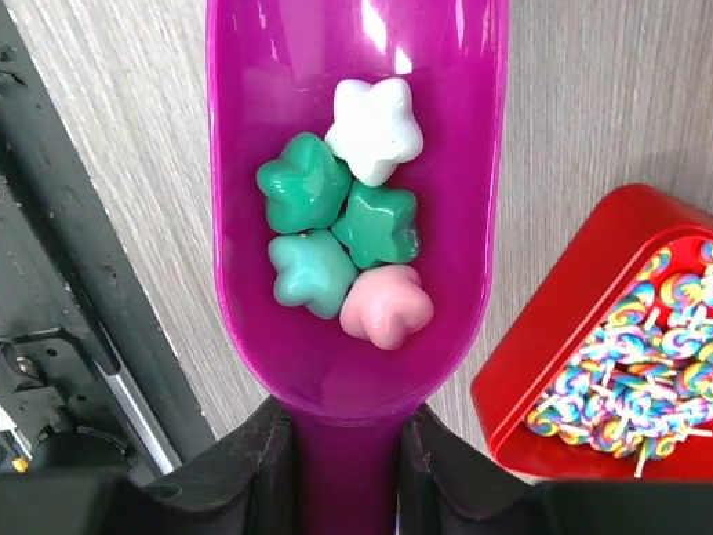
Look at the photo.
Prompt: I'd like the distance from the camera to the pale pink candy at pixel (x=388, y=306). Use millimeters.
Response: 126 millimeters

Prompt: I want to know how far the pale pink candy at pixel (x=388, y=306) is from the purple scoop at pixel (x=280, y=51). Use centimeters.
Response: 6 centimeters

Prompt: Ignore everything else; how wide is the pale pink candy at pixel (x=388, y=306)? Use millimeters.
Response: 20 millimeters

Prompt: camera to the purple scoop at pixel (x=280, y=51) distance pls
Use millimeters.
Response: 115 millimeters

